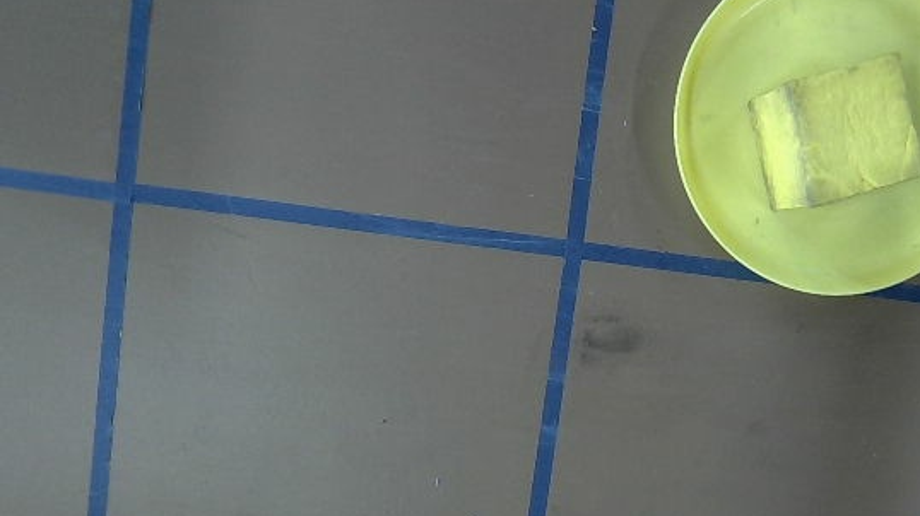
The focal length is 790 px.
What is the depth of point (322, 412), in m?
0.441
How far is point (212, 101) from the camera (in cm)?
41.9
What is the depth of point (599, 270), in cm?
44.1
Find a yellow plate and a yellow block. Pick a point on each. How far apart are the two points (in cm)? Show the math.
Yellow plate: pixel (830, 7), depth ≈ 43.0 cm
Yellow block: pixel (838, 139), depth ≈ 37.9 cm
Gap in the image plane ≈ 8.4 cm
Depth gap = 43.0 - 37.9 = 5.1 cm
Total distance = √(gap in the image plane² + depth gap²) = √(8.4² + 5.1²) = 9.8 cm
